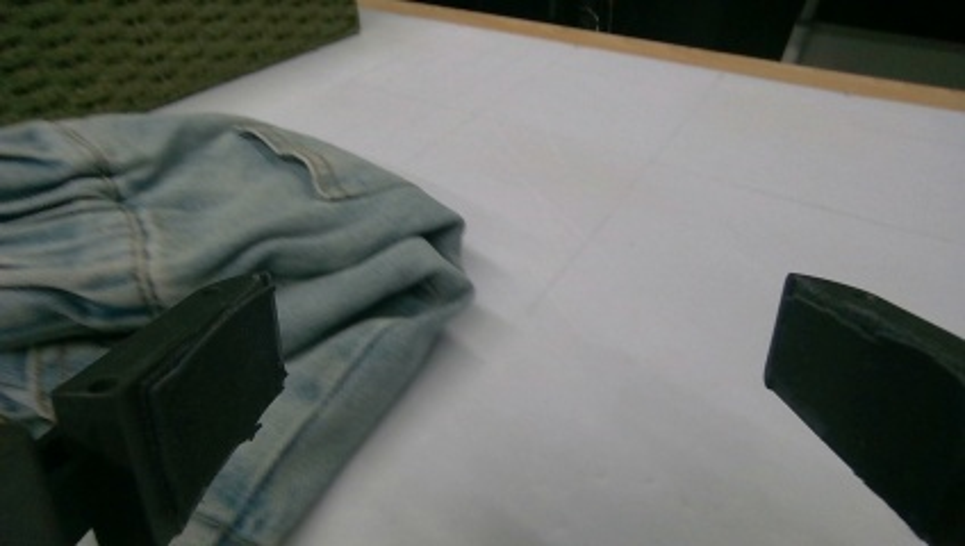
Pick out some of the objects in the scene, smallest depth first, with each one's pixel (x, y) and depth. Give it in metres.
- folded blue denim garment: [108, 221]; 0.170 m
- green woven basket: [58, 58]; 0.299 m

